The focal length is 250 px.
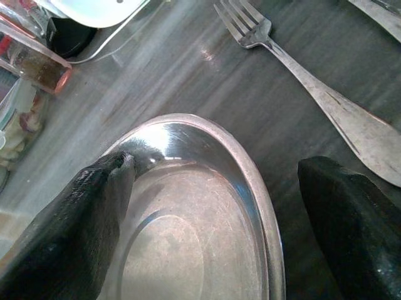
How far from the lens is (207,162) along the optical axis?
13.7 cm

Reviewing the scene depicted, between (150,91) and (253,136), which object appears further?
(150,91)

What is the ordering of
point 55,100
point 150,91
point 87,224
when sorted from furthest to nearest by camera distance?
point 55,100
point 150,91
point 87,224

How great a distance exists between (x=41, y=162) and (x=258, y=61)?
0.929ft

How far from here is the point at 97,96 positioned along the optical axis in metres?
0.27

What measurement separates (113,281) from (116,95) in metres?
0.16

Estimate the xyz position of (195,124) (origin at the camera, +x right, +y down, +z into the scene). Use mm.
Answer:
(-1, -10, 121)

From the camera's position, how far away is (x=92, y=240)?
0.213ft

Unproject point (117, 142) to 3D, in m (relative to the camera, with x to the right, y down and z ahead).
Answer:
(-0.053, -0.002, 0.165)

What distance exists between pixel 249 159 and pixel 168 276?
0.07 m

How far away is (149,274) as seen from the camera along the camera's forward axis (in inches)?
5.18

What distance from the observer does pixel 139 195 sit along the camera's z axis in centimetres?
16.7

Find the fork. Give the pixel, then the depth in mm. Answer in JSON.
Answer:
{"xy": [301, 75], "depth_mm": 116}

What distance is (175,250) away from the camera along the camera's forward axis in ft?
0.42

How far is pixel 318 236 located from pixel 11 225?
0.32 m

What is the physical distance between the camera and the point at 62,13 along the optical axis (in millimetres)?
328

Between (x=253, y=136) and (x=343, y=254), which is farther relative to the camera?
(x=253, y=136)

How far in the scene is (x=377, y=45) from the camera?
10.0 centimetres
